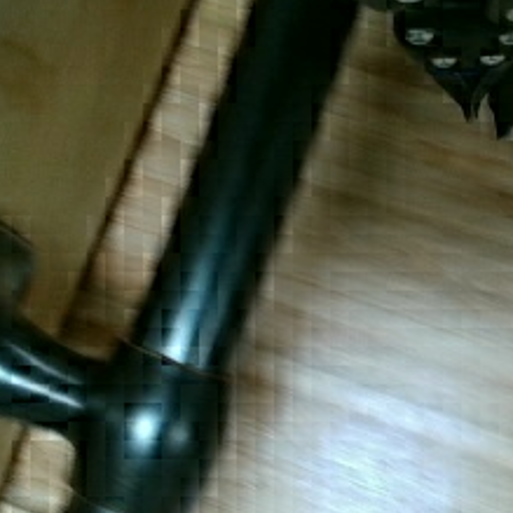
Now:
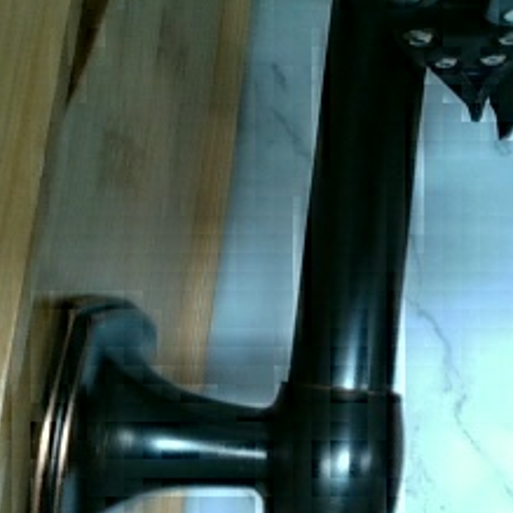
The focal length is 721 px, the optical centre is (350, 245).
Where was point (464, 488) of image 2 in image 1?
out of view
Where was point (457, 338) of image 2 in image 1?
out of view
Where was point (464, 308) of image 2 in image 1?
out of view
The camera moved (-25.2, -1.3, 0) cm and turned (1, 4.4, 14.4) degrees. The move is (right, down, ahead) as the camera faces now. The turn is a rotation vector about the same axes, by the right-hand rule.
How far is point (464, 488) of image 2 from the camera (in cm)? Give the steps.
Same point in image 1: out of view, so can't triangulate
Depth ~ 21.8 cm
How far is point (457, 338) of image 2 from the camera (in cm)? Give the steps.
Same point in image 1: out of view, so can't triangulate
Depth ~ 22.5 cm
